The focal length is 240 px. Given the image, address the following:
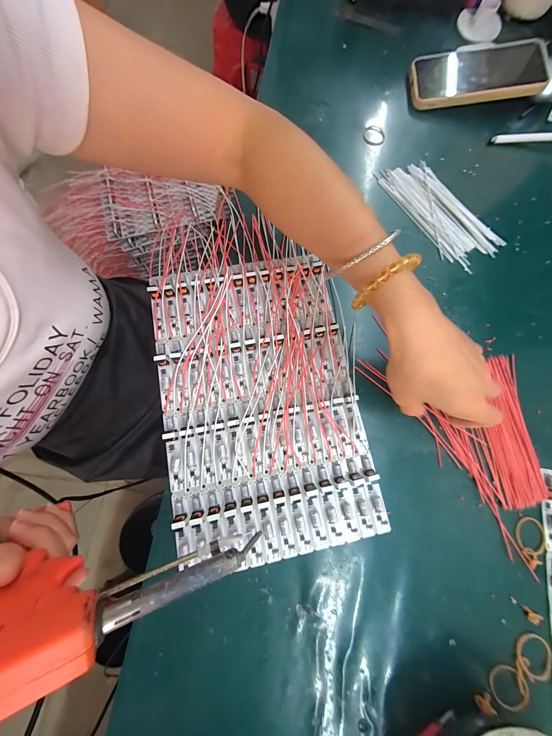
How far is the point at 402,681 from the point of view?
202 mm

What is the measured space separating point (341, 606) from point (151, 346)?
0.36 m

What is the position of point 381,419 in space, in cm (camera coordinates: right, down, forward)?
(11.0, 5.3, 24.5)

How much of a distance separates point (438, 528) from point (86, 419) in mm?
421

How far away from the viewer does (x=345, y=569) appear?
0.710 ft

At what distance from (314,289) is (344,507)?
228mm

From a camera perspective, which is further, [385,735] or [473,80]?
[473,80]

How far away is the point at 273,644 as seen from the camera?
20.3 cm

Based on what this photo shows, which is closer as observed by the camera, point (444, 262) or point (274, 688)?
point (274, 688)

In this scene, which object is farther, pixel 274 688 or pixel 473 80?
pixel 473 80

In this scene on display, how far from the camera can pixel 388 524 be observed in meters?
0.22

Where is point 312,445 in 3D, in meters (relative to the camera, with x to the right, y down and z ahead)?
(0.036, 0.077, 0.236)

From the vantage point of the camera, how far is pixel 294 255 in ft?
0.90

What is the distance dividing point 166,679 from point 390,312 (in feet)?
1.10

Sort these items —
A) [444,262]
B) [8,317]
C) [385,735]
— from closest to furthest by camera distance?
[8,317]
[385,735]
[444,262]

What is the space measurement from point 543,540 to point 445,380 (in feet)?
0.71

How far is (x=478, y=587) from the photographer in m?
0.22

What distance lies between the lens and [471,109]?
31.2 centimetres

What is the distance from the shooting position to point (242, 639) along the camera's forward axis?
0.664 feet

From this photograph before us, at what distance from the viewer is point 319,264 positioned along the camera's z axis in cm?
26.6

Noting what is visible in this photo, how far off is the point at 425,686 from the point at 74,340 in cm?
43.7

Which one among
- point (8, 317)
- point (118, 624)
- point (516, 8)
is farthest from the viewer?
point (516, 8)

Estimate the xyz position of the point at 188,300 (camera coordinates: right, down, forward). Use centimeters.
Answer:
(-9.5, -7.3, 25.9)
